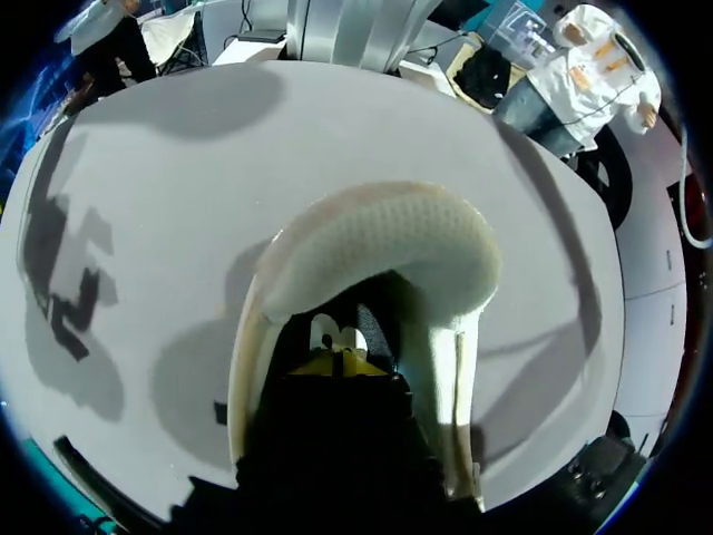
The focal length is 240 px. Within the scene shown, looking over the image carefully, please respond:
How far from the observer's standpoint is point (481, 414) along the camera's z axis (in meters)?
0.150

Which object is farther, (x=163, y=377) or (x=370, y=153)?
(x=370, y=153)

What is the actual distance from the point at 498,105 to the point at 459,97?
0.460 meters

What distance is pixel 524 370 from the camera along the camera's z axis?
0.168 m

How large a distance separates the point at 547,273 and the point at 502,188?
11.2cm

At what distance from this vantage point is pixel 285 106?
0.176m

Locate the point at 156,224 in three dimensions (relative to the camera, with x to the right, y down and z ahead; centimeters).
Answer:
(-14.3, -3.1, 13.0)

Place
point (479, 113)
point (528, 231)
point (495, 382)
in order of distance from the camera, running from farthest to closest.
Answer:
1. point (479, 113)
2. point (528, 231)
3. point (495, 382)

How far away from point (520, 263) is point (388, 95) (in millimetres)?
228

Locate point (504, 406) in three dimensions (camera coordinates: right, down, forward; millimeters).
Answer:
(145, 130, 155)

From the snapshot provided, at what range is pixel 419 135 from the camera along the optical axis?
0.654 ft

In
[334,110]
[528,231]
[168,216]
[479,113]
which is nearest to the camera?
[168,216]

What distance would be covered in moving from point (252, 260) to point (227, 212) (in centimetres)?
4.0

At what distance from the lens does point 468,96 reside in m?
0.973

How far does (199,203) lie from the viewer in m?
0.141

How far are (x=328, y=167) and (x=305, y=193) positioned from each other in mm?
29

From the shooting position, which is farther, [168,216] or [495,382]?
[495,382]

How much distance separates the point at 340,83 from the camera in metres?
0.198

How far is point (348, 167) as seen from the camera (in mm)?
172

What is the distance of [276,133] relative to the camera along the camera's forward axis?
167 mm

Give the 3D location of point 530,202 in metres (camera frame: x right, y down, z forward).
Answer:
(0.228, -0.081, 0.222)
